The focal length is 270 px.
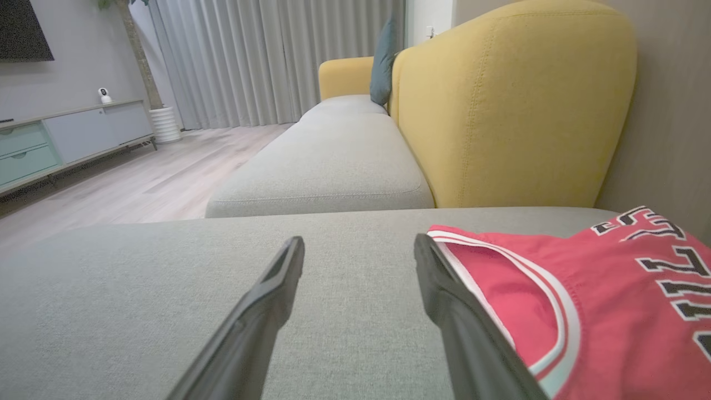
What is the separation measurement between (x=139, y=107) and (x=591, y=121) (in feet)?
11.051

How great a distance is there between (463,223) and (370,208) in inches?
10.18

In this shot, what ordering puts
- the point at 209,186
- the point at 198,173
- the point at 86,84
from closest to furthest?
the point at 209,186
the point at 198,173
the point at 86,84

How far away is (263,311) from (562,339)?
0.165 meters

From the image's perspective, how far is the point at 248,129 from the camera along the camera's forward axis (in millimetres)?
3406

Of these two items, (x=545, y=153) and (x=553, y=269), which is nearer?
(x=553, y=269)

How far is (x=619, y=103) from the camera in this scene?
44.8 centimetres

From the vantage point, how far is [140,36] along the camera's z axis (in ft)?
9.535

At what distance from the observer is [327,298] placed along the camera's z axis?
26.6 centimetres

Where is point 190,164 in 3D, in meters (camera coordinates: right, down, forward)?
(-1.319, -0.459, 2.166)

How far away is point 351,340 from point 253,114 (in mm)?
3978

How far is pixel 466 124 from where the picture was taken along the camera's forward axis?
50.1cm

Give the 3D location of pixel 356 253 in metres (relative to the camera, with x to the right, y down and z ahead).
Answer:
(0.001, 0.037, 0.329)

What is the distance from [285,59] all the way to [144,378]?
382.8 cm

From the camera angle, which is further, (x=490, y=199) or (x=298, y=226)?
(x=490, y=199)

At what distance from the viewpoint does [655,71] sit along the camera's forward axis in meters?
0.414

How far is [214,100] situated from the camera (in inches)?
140.36

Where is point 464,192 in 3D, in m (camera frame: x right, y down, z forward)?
(0.221, -0.061, 0.557)

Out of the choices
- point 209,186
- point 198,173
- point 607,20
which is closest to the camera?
point 607,20

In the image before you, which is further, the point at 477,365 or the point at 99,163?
the point at 99,163

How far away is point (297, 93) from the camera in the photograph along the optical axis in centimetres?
350.2

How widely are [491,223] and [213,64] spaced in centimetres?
408.3

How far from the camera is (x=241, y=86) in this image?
11.397ft
